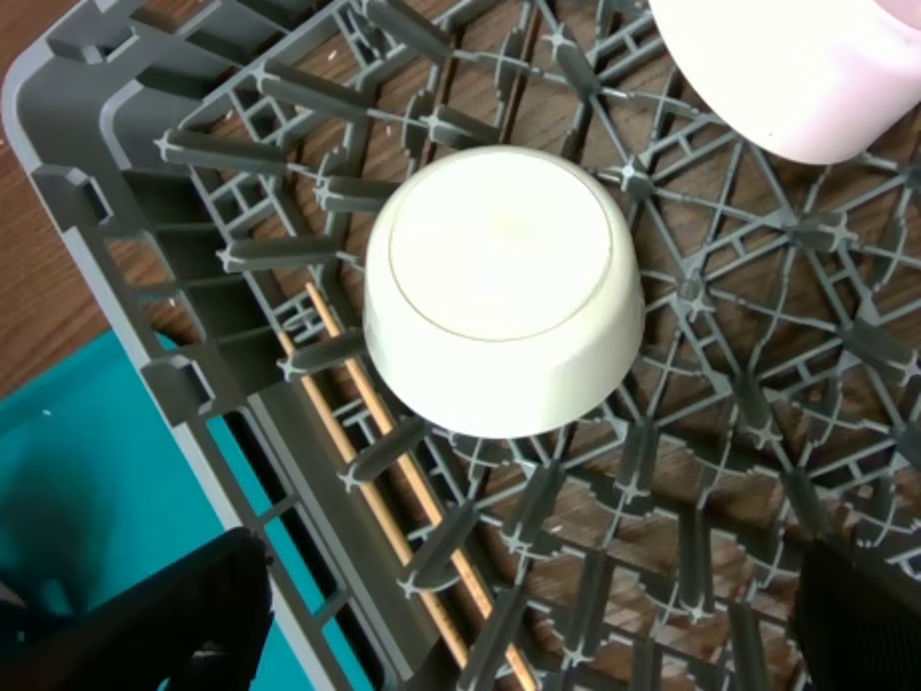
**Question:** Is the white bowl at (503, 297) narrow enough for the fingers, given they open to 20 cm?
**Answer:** Yes.

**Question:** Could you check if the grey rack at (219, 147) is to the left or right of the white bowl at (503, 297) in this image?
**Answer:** Left.

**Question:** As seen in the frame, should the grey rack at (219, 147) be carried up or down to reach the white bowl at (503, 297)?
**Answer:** Down.

